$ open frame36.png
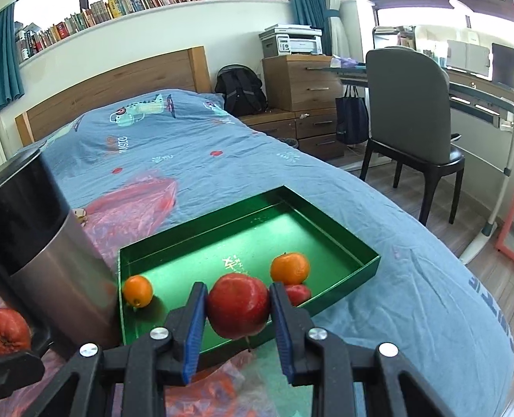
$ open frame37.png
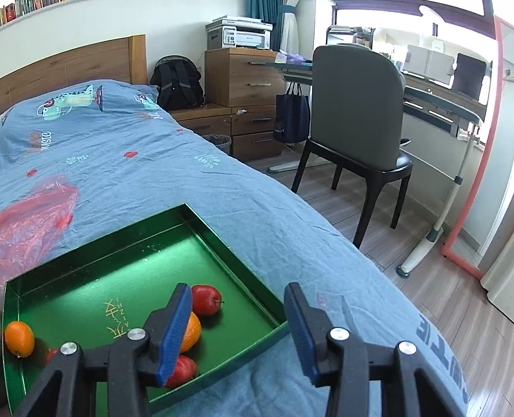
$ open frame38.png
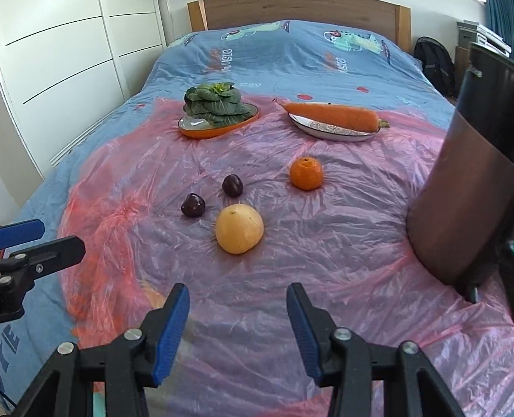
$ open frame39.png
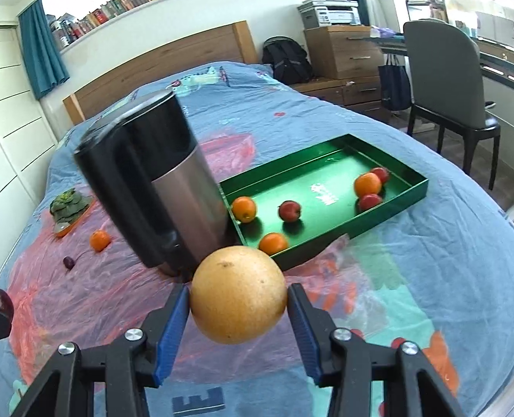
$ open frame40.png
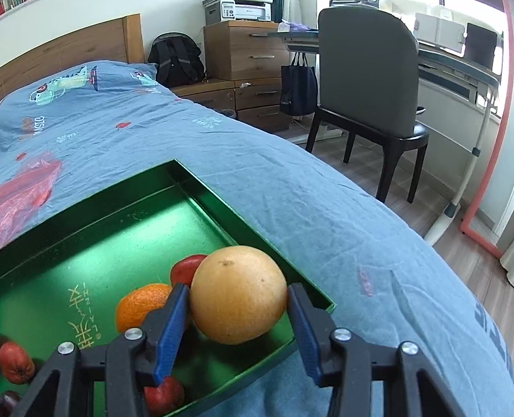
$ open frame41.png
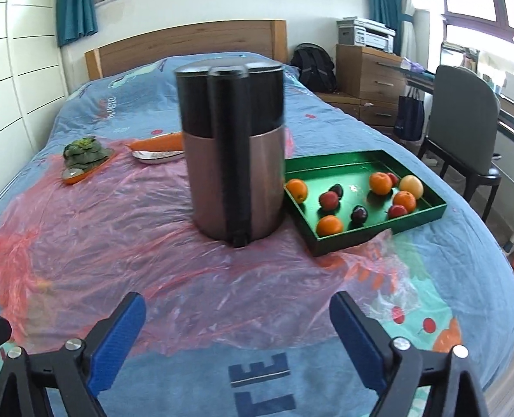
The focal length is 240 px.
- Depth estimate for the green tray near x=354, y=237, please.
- 30.2 cm
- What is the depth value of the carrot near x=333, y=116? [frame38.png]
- 41.3 cm
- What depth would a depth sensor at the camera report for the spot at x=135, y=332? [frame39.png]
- 7.0 cm
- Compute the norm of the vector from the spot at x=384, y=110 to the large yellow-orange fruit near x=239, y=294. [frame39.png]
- 205.5 cm
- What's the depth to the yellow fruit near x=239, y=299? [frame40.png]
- 9.9 cm
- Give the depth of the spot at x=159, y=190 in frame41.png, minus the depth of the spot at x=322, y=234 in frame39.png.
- 14.2 cm
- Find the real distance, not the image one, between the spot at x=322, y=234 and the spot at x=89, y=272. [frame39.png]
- 41.3 cm
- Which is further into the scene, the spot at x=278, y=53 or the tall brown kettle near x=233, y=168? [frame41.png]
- the spot at x=278, y=53
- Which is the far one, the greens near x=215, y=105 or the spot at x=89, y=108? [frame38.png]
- the spot at x=89, y=108
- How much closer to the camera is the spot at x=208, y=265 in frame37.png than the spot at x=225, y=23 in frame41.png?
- 108.3 cm
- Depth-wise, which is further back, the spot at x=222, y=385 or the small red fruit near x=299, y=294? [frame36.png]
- the small red fruit near x=299, y=294
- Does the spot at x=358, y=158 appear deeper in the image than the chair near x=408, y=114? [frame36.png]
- yes
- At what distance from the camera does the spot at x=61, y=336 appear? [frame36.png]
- 15.9 cm
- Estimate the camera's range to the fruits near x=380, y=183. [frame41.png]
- 39.3 cm
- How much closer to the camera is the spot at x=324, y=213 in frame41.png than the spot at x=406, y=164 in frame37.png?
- 53.7 cm
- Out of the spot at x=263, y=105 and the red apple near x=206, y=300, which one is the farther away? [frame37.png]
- the spot at x=263, y=105
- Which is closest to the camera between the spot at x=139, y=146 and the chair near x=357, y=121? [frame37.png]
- the spot at x=139, y=146
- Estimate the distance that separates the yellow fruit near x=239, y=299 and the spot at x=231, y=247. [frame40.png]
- 2.9 cm
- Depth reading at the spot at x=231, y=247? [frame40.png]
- 12.0 cm
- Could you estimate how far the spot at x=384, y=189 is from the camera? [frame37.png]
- 156.9 cm
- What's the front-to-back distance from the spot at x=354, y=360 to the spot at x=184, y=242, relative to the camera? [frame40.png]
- 13.5 cm
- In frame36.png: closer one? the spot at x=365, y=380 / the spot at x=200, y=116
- the spot at x=365, y=380
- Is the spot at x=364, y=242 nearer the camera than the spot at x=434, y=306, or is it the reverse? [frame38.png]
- the spot at x=434, y=306
